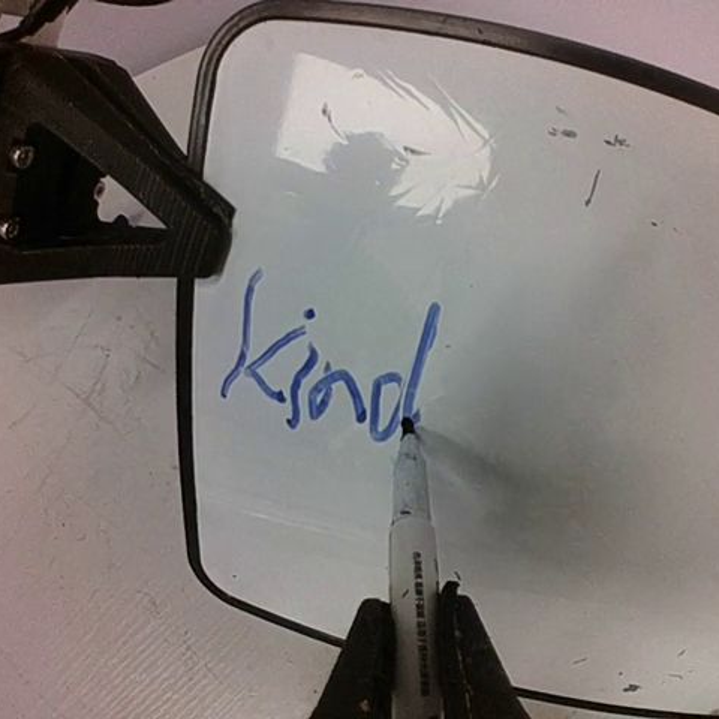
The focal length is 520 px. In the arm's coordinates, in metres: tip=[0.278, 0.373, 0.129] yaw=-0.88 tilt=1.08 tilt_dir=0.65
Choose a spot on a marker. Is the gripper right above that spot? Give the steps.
Marker: at (412, 531)
Spot straight below the gripper: (423, 621)
Gap right in the image: about -0.003 m
Gap up in the image: about 0.019 m
Image right, in the arm's axes = (cos(yaw), sin(yaw)) = (cos(-0.88), sin(-0.88)) = (0.637, -0.771)
Image up, in the arm's axes = (-sin(yaw), cos(yaw)) = (0.771, 0.637)
Move = gap right * image right + gap up * image up = -0.003 * (0.637, -0.771) + 0.019 * (0.771, 0.637) = (0.013, 0.014) m
Target = tip + move = (0.278, 0.373) + (0.013, 0.014) = (0.291, 0.387) m
Length of the move = sqrt(0.013^2 + 0.014^2) = 0.019 m
Lined up (within 0.02 m)? 0.019 < 0.02, so yes
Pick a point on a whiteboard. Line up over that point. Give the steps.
Whiteboard: at (628, 303)
Spot straight below the gripper: (423, 621)
Gap right in the image: about 0.045 m
Gap up in the image: about 0.061 m
Image right, in the arm's axes = (cos(yaw), sin(yaw)) = (cos(-0.88), sin(-0.88)) = (0.637, -0.771)
Image up, in the arm's axes = (-sin(yaw), cos(yaw)) = (0.771, 0.637)
Move = gap right * image right + gap up * image up = 0.045 * (0.637, -0.771) + 0.061 * (0.771, 0.637) = (0.076, 0.004) m
Target = tip + move = (0.278, 0.373) + (0.076, 0.004) = (0.354, 0.377) m
Length of the move = sqrt(0.076^2 + 0.004^2) = 0.076 m
Lined up to begin with (within 0.02 m)? 0.076 >= 0.02, so no
